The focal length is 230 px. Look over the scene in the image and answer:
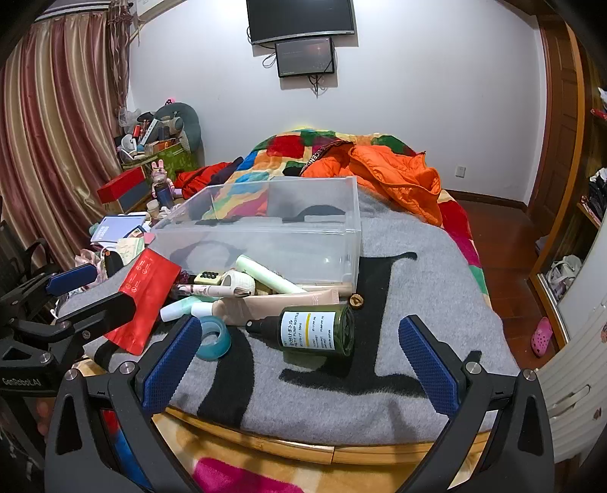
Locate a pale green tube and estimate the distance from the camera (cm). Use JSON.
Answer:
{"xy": [265, 273], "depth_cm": 23.3}

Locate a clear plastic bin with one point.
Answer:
(265, 232)

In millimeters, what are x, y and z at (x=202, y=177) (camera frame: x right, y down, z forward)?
(-574, -400, 1213)

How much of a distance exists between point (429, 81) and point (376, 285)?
177.9 centimetres

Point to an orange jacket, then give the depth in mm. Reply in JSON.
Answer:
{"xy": [391, 178], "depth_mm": 493}

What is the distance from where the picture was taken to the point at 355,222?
0.22 meters

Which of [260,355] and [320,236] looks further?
[320,236]

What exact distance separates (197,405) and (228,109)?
1.97 m

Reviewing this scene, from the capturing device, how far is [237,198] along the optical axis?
38.5 cm

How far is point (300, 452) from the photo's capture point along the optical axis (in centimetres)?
11.9

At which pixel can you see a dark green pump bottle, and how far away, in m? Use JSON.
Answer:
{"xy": [315, 332], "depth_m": 0.157}

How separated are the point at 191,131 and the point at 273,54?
35.23 inches

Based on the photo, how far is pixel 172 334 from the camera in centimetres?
8.3

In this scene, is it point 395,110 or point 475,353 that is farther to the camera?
point 395,110

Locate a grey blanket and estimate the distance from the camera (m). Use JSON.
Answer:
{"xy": [436, 289], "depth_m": 0.235}

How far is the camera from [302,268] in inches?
9.59

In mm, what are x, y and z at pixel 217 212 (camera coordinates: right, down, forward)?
(-157, -63, 406)

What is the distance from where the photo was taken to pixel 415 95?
130.6 cm

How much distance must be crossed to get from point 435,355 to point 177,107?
7.166 ft

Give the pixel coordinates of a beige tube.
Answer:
(281, 302)

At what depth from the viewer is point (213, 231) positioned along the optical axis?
0.780ft

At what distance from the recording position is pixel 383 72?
1249 mm

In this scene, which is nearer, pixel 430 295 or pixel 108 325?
pixel 108 325
